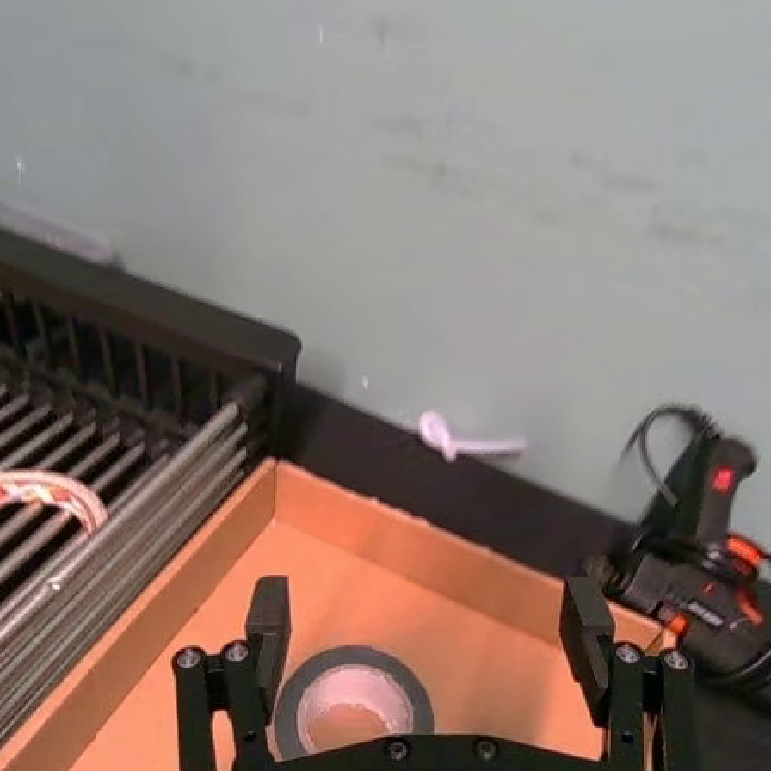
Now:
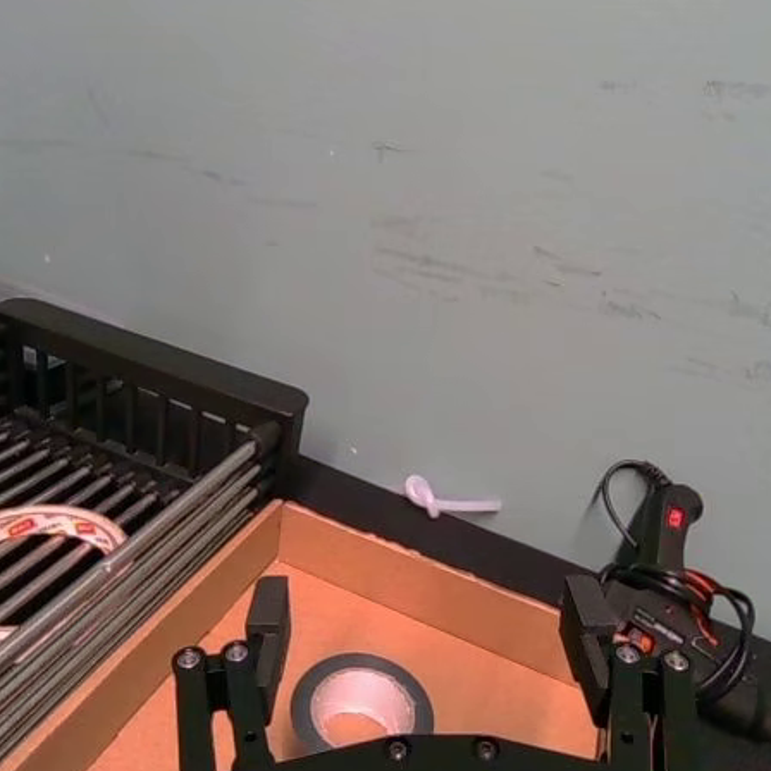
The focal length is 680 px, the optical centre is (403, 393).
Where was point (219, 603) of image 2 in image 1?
[209, 578]
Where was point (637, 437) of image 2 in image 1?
[684, 381]
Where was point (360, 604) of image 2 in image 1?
[364, 570]
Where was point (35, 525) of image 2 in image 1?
[7, 494]
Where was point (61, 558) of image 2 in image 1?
[36, 530]
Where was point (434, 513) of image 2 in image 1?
[450, 457]
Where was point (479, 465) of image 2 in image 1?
[501, 403]
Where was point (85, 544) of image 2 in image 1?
[63, 512]
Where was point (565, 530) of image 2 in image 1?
[597, 474]
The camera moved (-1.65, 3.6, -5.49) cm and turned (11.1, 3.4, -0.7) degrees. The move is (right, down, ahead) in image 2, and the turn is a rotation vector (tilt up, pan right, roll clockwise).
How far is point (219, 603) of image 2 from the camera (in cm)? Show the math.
Same point in image 1: (209, 578)
Lens distortion: small
Without the rotation = (209, 578) rotated by (-11.1, -3.4, 0.7) degrees = (144, 732)
Parallax in y = 732 - 603 = 129 px
Pixels from centre = 732 - 393 = 339 px
Depth = (focal length * move down - pixels from centre * move ahead) / parallax = (680 * 3.6 - 339 * (-5.49)) / 129 = (2448 - (-1861.11)) / 129 = 4309.11 / 129 = 33.4 cm
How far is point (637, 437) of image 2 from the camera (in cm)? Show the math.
Same point in image 1: (684, 381)
Lens distortion: small
Without the rotation = (684, 381) rotated by (-11.1, -3.4, 0.7) degrees = (641, 516)
Parallax in y = 516 - 437 = 79 px
Pixels from centre = 516 - 393 = 123 px
Depth = (focal length * move down - pixels from centre * move ahead) / parallax = (680 * 3.6 - 123 * (-5.49)) / 79 = (2448 - (-675.27)) / 79 = 3123.27 / 79 = 39.5 cm
